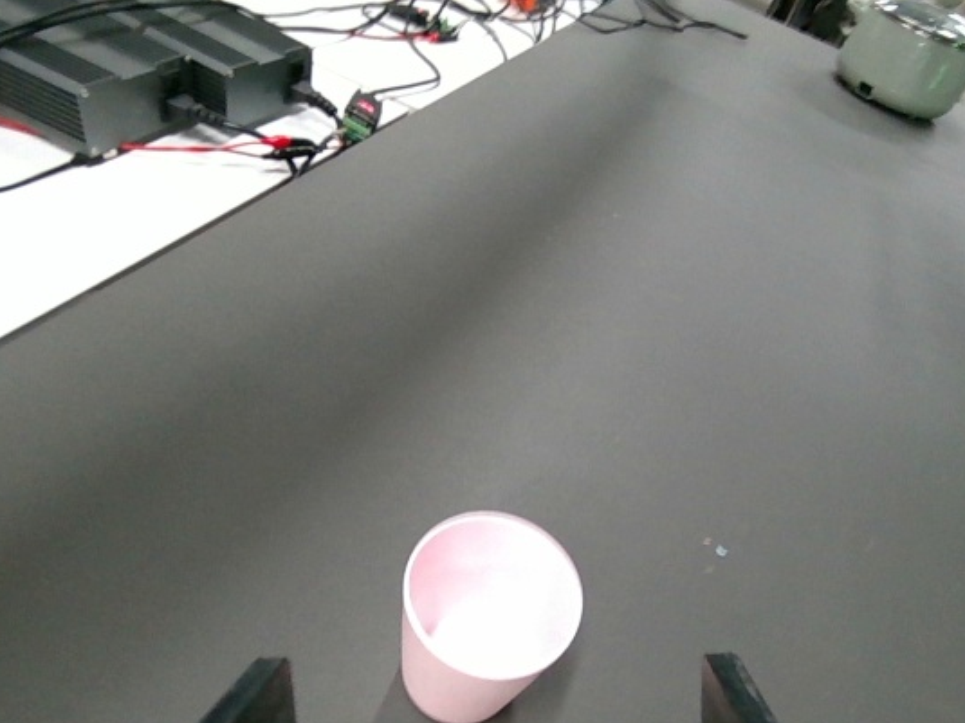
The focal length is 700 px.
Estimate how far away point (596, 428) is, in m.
0.50
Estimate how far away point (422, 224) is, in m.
0.61
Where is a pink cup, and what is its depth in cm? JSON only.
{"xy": [493, 594], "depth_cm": 34.4}
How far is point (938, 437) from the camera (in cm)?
61.3
